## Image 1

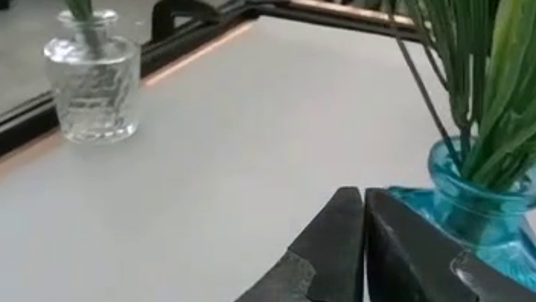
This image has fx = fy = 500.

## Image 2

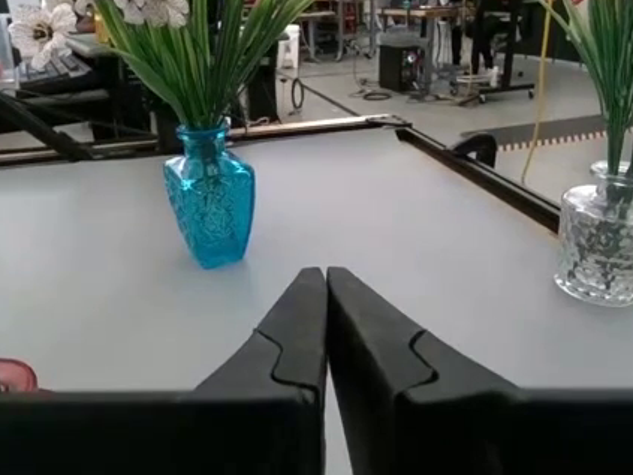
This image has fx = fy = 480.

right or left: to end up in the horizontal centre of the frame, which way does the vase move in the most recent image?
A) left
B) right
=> B
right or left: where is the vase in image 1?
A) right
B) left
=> B
